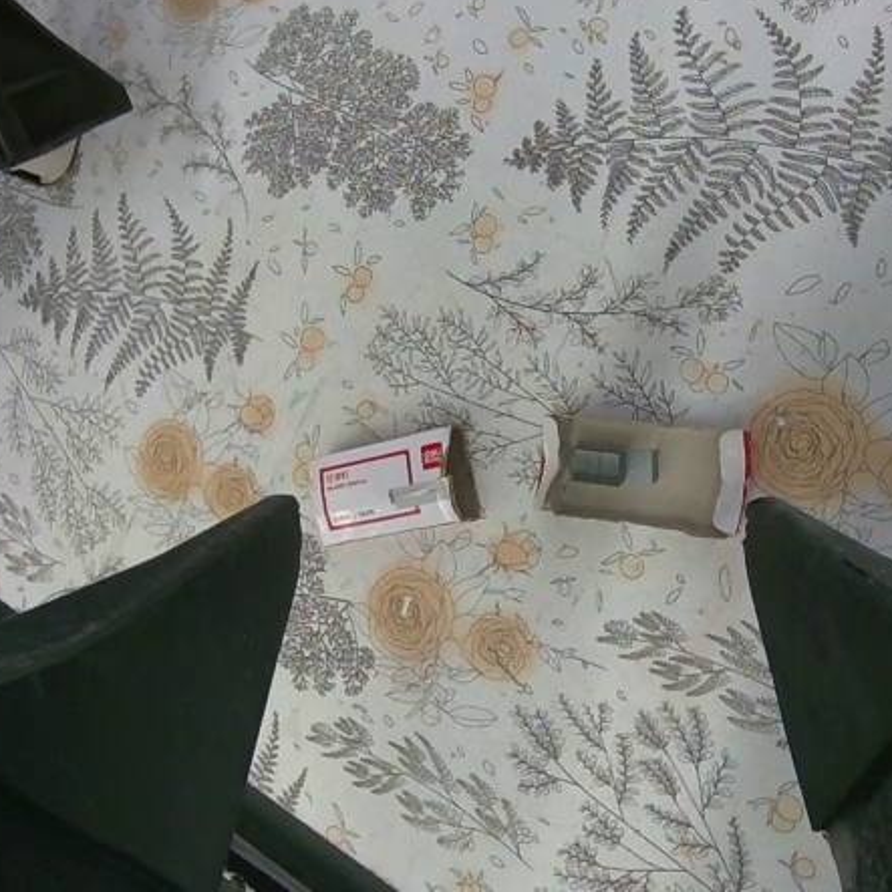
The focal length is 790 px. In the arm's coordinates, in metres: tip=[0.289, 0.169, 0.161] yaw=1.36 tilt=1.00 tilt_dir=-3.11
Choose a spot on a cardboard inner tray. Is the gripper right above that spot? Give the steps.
Cardboard inner tray: pixel (651, 482)
Spot straight below the gripper: (674, 498)
Gap right in the image ≈ -0.008 m
Gap up in the image ≈ 0.005 m
Image right, in the arm's axes = (cos(yaw), sin(yaw)) = (cos(1.36), sin(1.36)) = (0.209, 0.978)
Image up, in the arm's axes = (-sin(yaw), cos(yaw)) = (-0.978, 0.209)
Move = gap right * image right + gap up * image up = -0.008 * (0.209, 0.978) + 0.005 * (-0.978, 0.209) = (-0.007, -0.007) m
Goal = tip + move = (0.289, 0.169) + (-0.007, -0.007) = (0.282, 0.162) m
Distance to move = sqrt((-0.007)^2 + (-0.007)^2) = 0.010 m
Lined up (within 0.02 m)? 0.010 < 0.02, so yes
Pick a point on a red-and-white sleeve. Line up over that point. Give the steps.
Red-and-white sleeve: pixel (391, 486)
Spot straight below the gripper: (674, 498)
Gap right in the image ≈ -0.109 m
Gap up in the image ≈ 0.004 m
Image right, in the arm's axes = (cos(yaw), sin(yaw)) = (cos(1.36), sin(1.36)) = (0.209, 0.978)
Image up, in the arm's axes = (-sin(yaw), cos(yaw)) = (-0.978, 0.209)
Move = gap right * image right + gap up * image up = -0.109 * (0.209, 0.978) + 0.004 * (-0.978, 0.209) = (-0.027, -0.106) m
Goal = tip + move = (0.289, 0.169) + (-0.027, -0.106) = (0.262, 0.063) m
Distance to move = sqrt((-0.027)^2 + (-0.106)^2) = 0.109 m
Lined up before the move (within 0.02 m)? 0.109 >= 0.02, so no
